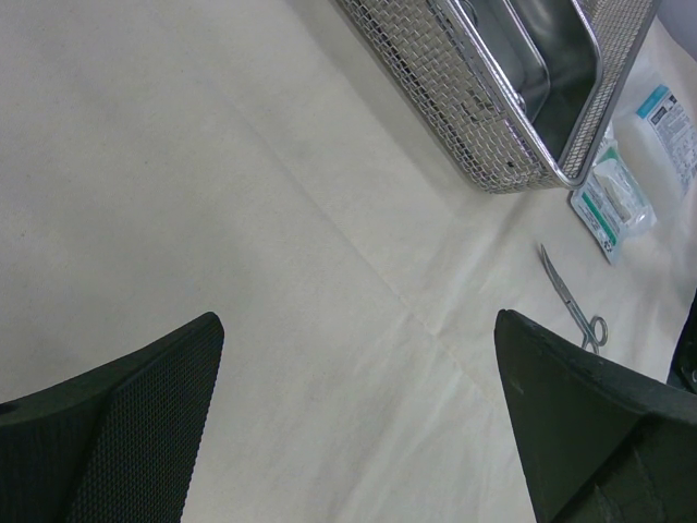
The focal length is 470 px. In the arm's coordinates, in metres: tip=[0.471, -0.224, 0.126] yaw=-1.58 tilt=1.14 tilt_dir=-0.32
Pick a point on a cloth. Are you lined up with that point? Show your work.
Cloth: at (169, 160)
Where the gripper would land, going straight down: (243, 330)
Error right in the picture ≈ -0.042 m
Error up in the picture ≈ 0.077 m
Picture right, in the arm's axes = (cos(yaw), sin(yaw)) = (cos(-1.58), sin(-1.58)) = (-0.009, -1.000)
Picture up, in the arm's axes = (-sin(yaw), cos(yaw)) = (1.000, -0.009)
Move = error right × picture right + error up × picture up = -0.042 × (-0.009, -1.000) + 0.077 × (1.000, -0.009) = (0.077, 0.041) m
New position = tip + move = (0.471, -0.224) + (0.077, 0.041) = (0.548, -0.183) m
Length of the move = √(0.077² + 0.041²) = 0.087 m
Lined up (within 0.02 m)? 0.087 ≥ 0.02, so no
